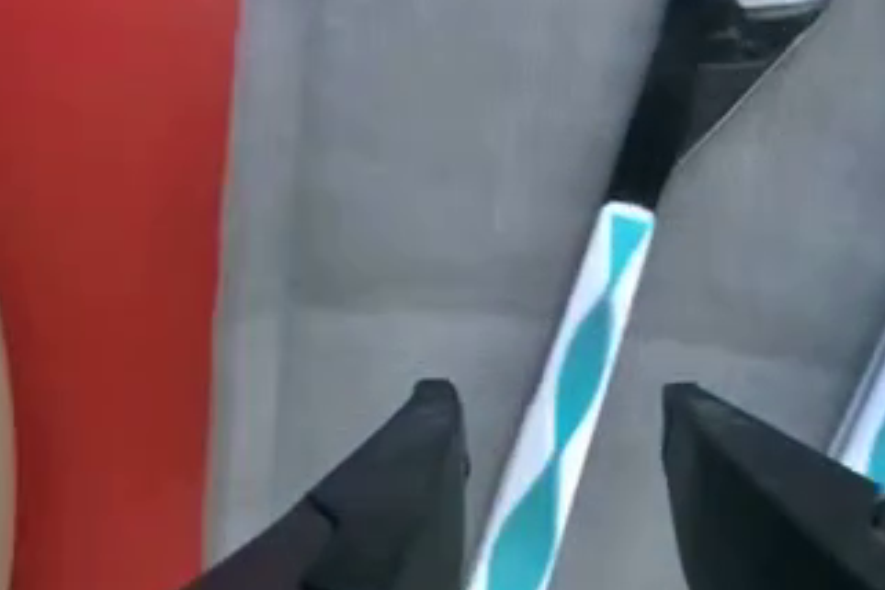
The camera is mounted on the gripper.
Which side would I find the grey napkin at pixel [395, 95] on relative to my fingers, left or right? left
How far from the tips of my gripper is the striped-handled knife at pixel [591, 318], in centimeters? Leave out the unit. 1.3
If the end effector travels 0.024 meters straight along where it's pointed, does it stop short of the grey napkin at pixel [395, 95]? no
